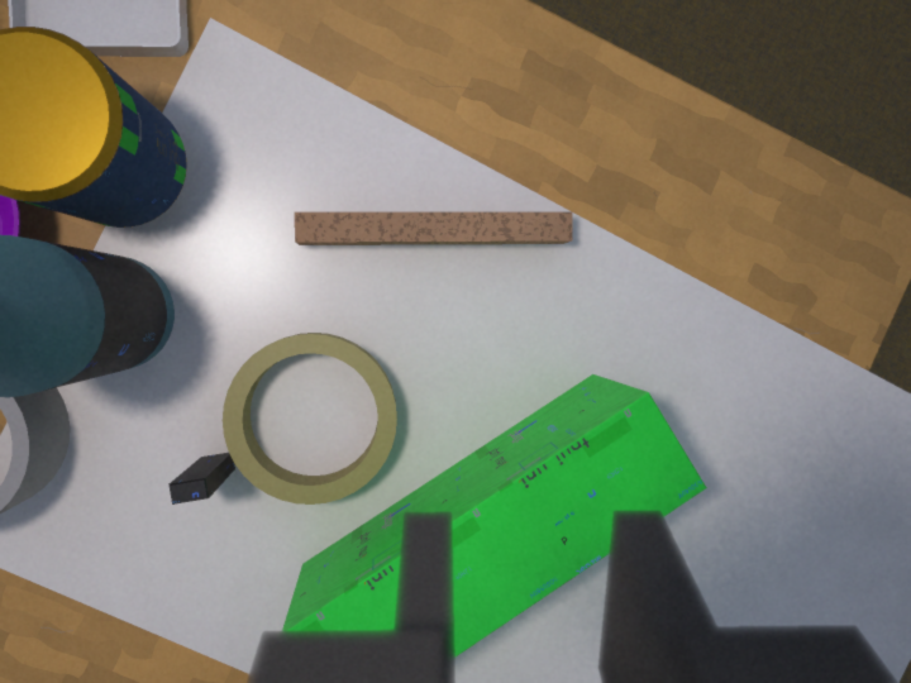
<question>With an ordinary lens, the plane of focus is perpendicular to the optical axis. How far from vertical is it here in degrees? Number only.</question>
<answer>83</answer>
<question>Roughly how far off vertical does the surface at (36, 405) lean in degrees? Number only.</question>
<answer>0</answer>
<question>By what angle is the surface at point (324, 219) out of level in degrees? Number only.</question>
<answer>0</answer>
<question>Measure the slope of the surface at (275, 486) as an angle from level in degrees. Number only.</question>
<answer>1</answer>
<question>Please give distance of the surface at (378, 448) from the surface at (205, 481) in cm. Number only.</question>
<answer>9.7</answer>
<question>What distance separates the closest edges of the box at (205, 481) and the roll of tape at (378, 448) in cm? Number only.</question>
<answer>0.4</answer>
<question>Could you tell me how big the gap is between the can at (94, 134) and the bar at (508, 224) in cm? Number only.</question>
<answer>6.7</answer>
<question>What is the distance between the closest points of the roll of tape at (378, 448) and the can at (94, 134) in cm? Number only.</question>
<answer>9.6</answer>
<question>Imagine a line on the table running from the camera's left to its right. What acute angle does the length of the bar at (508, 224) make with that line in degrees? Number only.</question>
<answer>1</answer>
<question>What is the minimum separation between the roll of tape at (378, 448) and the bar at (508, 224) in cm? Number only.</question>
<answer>5.2</answer>
